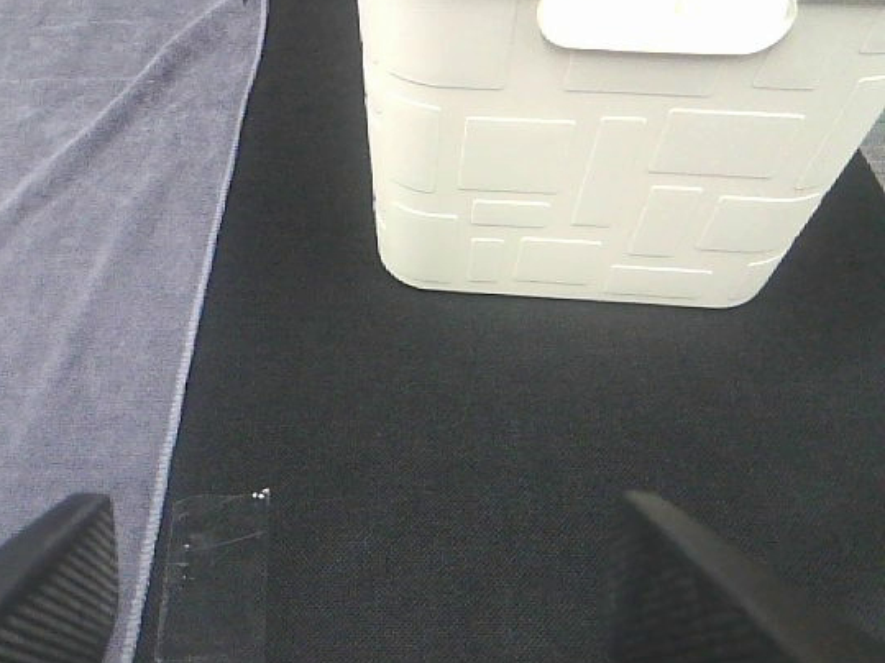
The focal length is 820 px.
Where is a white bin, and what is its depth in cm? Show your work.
Location: (586, 138)
Edges: (370, 140), (861, 140)
Apparent size = 861 - 370 = 491 px
Physical size ≈ 21.2 cm
Depth = focal length · physical size / apparent size = 820 · 21.2 / 491 = 35.4 cm
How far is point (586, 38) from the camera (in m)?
0.318
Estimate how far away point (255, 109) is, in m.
0.571
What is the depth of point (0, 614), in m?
0.080
